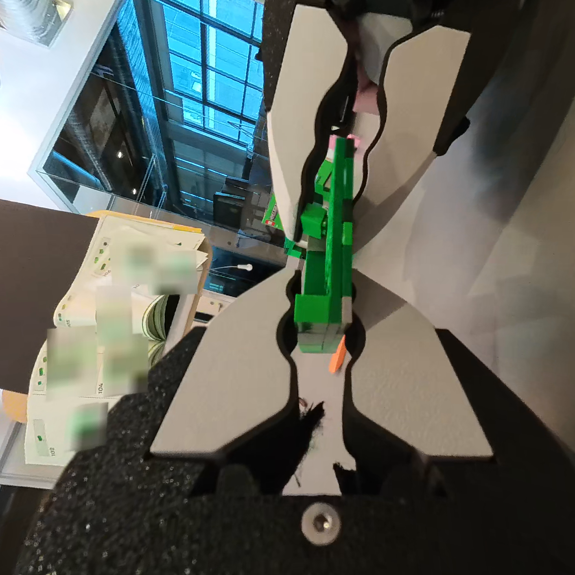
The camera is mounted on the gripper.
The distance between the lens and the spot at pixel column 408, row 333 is 89mm.
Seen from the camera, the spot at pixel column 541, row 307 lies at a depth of 106mm.
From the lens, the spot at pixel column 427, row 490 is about 60mm away.
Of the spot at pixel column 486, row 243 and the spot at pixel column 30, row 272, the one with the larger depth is the spot at pixel column 30, row 272.
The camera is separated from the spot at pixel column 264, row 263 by 4263mm.
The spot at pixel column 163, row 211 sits 3672mm from the camera.
